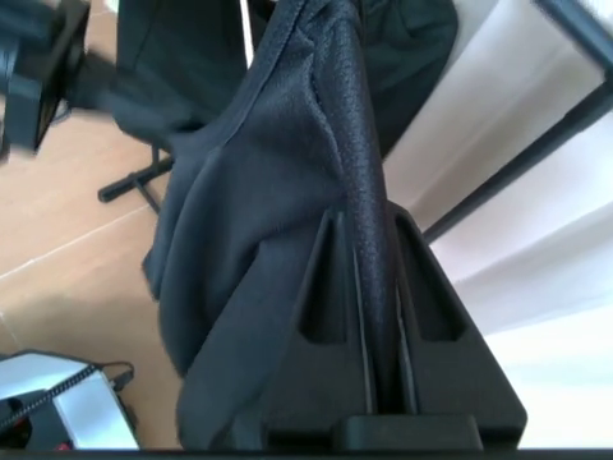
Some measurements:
Input: By what amount is pixel [401, 197] deeper than pixel [589, 337]?
Output: 236mm.
Input: Guess how far pixel [78, 314] is from the lens.
Output: 1162mm.
Input: Pixel [496, 184] and pixel [78, 314]: distance?
Output: 1142mm.
Input: Could you estimate how far pixel [496, 184] is from the camera?
Output: 422mm.
Input: Let me know the depth of pixel [549, 61].
Output: 482mm.
Input: Given pixel [456, 152] and pixel [433, 188], return the one closer to the camera.
Output: Pixel [456, 152].
Input: What is the direct line distance between pixel [549, 61] and pixel [401, 197]?
Output: 486mm.
